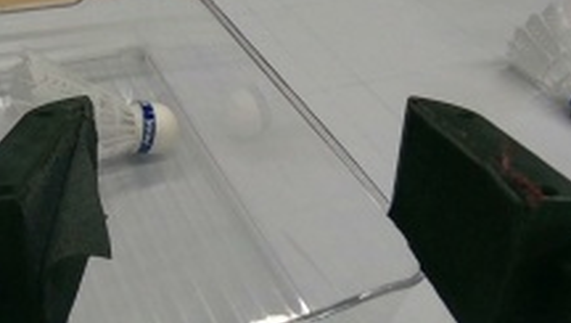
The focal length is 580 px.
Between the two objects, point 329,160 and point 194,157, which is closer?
point 329,160

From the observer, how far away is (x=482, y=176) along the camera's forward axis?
89mm

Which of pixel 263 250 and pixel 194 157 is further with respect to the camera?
pixel 194 157

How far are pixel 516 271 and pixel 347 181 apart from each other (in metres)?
0.119

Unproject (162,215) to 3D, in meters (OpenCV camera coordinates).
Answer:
(-0.058, 0.026, 0.266)

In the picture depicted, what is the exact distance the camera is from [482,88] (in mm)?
401

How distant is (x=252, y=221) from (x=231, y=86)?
0.211ft

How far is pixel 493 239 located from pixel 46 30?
0.351 metres

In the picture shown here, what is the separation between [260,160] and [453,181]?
171mm

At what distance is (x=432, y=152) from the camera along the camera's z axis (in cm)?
10.2

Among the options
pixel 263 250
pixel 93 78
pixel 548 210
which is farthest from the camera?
pixel 93 78

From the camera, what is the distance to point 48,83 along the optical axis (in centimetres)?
24.0

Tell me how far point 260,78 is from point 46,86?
3.64 inches

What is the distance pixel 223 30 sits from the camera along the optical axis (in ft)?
0.845

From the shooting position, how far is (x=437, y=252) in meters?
0.101

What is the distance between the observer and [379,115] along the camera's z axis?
14.15 inches

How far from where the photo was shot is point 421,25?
45.6 cm

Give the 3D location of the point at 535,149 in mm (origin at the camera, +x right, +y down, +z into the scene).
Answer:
(147, -7, 360)

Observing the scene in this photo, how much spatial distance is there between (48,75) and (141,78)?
0.336 feet

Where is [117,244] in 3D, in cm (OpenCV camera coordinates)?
(-7.5, 3.7, 24.8)

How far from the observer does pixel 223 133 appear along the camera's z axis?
29.7cm

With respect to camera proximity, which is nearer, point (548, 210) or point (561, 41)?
point (548, 210)

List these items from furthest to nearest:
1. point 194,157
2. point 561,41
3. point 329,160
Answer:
point 561,41 → point 194,157 → point 329,160
